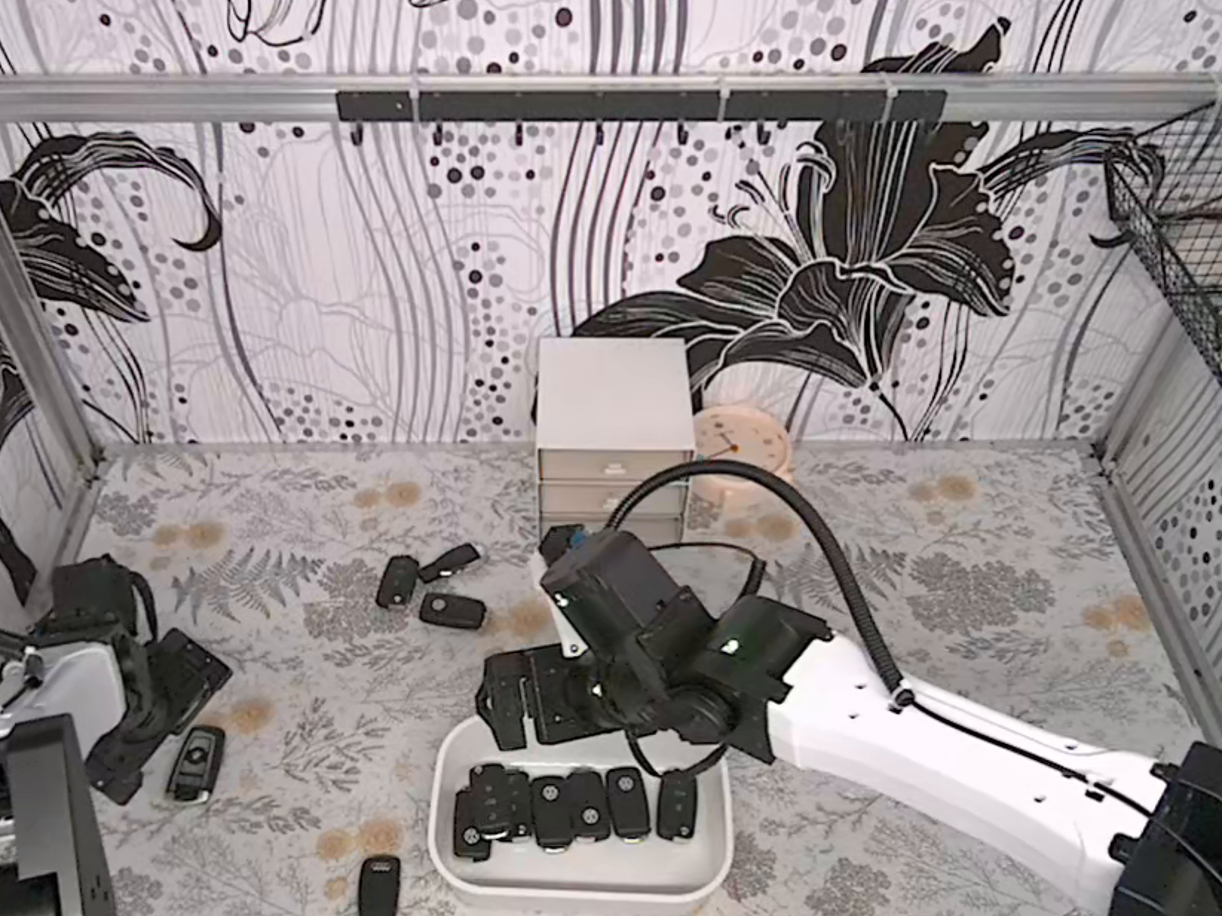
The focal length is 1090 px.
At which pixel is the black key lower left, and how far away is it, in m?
(517, 783), 0.955 m
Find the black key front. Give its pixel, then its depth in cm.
(553, 800), 94.2 cm
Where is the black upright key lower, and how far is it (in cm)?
(380, 878), 90.4 cm
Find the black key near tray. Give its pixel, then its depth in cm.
(480, 805), 93.2 cm
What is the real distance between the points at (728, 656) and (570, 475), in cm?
49.7
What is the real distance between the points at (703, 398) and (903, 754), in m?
0.748
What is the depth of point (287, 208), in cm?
104.0
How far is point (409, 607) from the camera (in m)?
1.096
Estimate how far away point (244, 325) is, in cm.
114.5
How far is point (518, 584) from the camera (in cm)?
111.7
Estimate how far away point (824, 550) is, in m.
0.622
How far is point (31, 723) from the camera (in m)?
0.546
